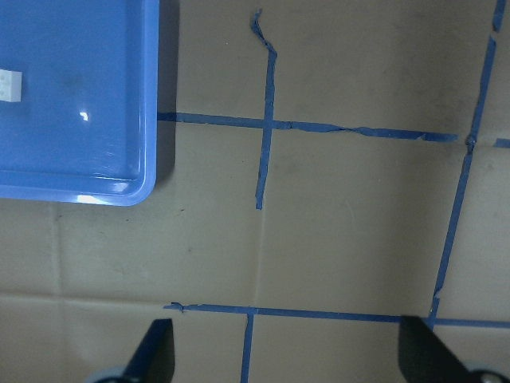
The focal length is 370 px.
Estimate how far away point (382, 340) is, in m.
0.487
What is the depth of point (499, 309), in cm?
47.9
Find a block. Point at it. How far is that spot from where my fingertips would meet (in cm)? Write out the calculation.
Where the fingertips would meet: pixel (284, 327), depth ≈ 16.0 cm
Block: pixel (10, 85), depth ≈ 39.6 cm
Ahead = object depth - fingertip depth = 39.6 - 16.0 = 23.6 cm
Right of the fingertips ≈ -28.0 cm
Down from the fingertips ≈ -17.2 cm
Total distance = sqrt(ahead^2 + right^2 + down^2) = sqrt(23.6^2 + (-28.0)^2 + (-17.2)^2) = 40.5 cm
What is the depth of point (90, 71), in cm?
40.3
